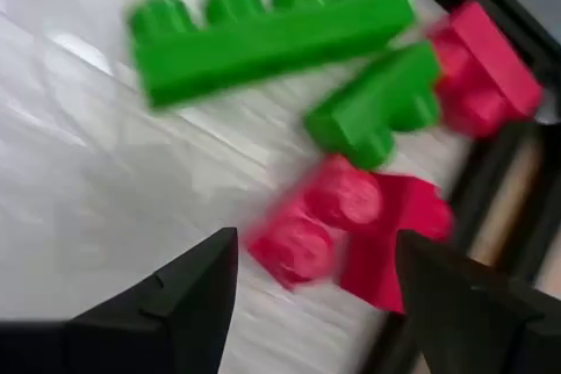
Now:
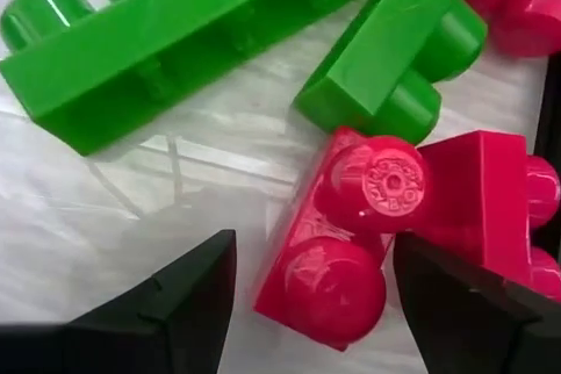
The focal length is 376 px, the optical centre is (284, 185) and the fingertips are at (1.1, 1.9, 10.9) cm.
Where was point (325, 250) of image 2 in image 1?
[305, 227]
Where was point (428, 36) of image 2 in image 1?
[401, 106]
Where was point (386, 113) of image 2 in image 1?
[360, 147]
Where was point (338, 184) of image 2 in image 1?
[325, 192]
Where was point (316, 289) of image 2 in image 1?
[294, 249]
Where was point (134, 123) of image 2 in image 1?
[183, 96]
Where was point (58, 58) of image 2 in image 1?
[172, 53]
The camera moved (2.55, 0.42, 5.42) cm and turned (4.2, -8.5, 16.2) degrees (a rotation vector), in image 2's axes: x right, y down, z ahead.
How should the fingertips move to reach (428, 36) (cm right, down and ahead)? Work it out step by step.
In image 1: (401, 106)
Lens distortion: small
Corrected for the turn = (401, 106) rotated by (-4.2, 8.5, -16.2) degrees = (438, 92)
Parallax in y = 92 - 36 = 56 px
Pixels from centre = 92 - 185 = -93 px
Depth = (focal length · move down - pixels from centre · move ahead) / parallax = (376 · 0.42 - (-93) · 5.42) / 56 = (157.92 - (-504.06)) / 56 = 661.98 / 56 = 11.8 cm
Right of the camera = (x - centre x) · depth / focal length = (428 - 284) · 11.8 / 376 = 4.5 cm
Down from the camera = (y - centre y) · depth / focal length = (36 - 185) · 11.8 / 376 = -4.7 cm
From the fingertips = (right, down, depth) - fingertips = (4.5, -4.7, 11.8) - (1.1, 1.9, 10.9) = (3.4, -6.6, 0.9) cm
Would closing now pinch that exact spot? no
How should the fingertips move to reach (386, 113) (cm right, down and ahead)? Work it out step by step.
In image 1: (360, 147)
Lens distortion: small
Corrected for the turn = (360, 147) rotated by (-4.2, 8.5, -16.2) degrees = (408, 145)
Parallax in y = 145 - 113 = 32 px
Pixels from centre = 145 - 185 = -40 px
Depth = (focal length · move down - pixels from centre · move ahead) / parallax = (376 · 0.42 - (-40) · 5.42) / 32 = (157.92 - (-216.8)) / 32 = 374.72 / 32 = 11.7 cm
Right of the camera = (x - centre x) · depth / focal length = (386 - 284) · 11.7 / 376 = 3.2 cm
Down from the camera = (y - centre y) · depth / focal length = (113 - 185) · 11.7 / 376 = -2.2 cm
From the fingertips = (right, down, depth) - fingertips = (3.2, -2.2, 11.7) - (1.1, 1.9, 10.9) = (2.1, -4.1, 0.8) cm
Would closing now pinch that exact spot? no
